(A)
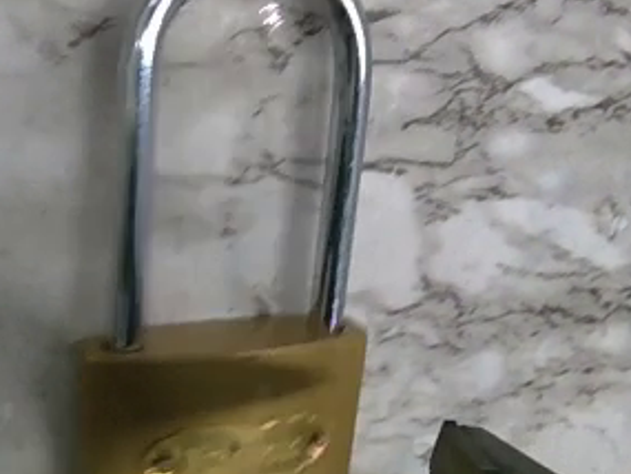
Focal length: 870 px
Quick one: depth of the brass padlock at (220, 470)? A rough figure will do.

0.16 m

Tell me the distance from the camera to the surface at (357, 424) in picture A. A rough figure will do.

0.19 m

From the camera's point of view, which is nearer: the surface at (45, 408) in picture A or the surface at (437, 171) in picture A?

the surface at (45, 408) in picture A

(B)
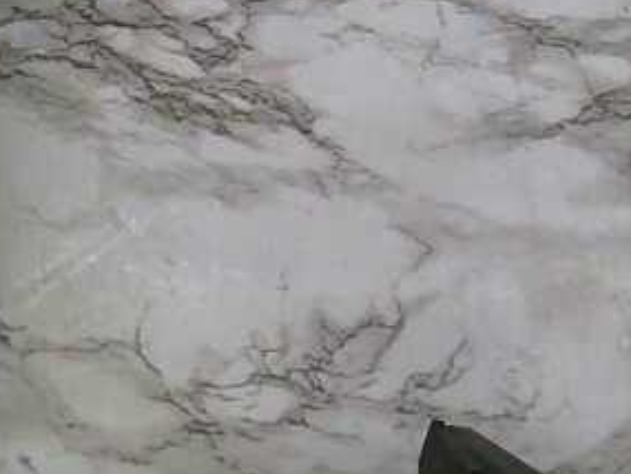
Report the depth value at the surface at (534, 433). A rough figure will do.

0.32 m

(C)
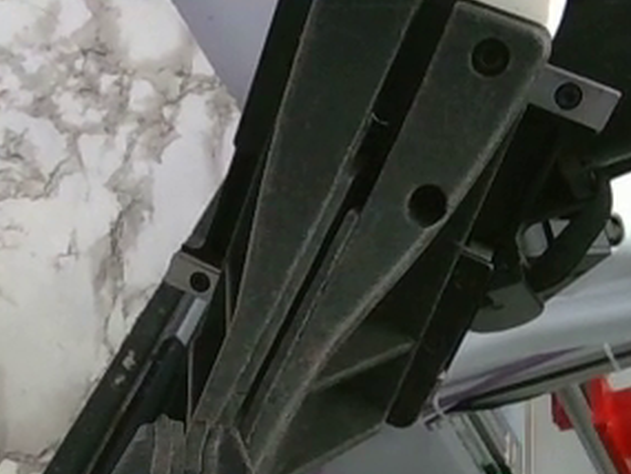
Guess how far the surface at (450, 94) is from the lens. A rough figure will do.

0.19 m

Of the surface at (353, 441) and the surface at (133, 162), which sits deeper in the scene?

the surface at (133, 162)

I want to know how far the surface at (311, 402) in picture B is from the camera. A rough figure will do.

0.31 m

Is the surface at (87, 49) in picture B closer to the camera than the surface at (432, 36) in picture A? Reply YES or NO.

NO

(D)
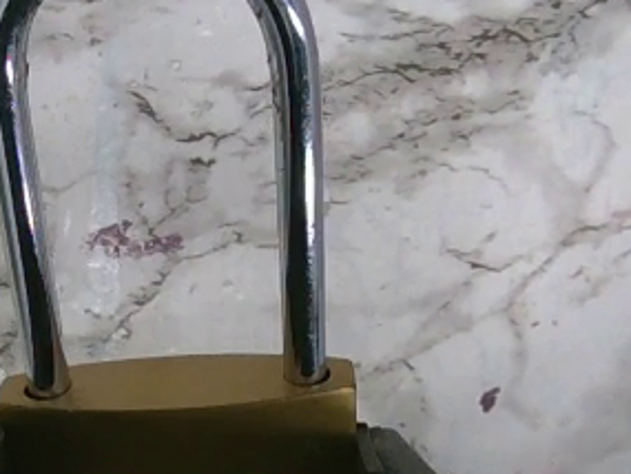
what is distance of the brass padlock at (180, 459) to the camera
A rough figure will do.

0.13 m

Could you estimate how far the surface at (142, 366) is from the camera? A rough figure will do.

0.14 m

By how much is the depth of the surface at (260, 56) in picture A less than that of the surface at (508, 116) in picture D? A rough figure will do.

0.12 m

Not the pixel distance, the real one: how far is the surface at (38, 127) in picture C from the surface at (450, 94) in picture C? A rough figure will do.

0.37 m

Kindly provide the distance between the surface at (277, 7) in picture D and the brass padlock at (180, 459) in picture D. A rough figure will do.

0.07 m

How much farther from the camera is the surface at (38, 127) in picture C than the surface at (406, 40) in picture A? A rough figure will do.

0.33 m

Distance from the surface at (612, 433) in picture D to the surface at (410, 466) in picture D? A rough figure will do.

0.25 m

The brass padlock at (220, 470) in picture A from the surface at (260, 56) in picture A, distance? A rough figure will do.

0.08 m

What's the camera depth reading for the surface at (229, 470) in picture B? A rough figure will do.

0.30 m

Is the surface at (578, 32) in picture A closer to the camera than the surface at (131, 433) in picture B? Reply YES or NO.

YES

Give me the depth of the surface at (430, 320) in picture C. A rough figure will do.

0.21 m

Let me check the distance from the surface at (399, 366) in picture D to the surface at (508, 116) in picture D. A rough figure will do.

0.08 m

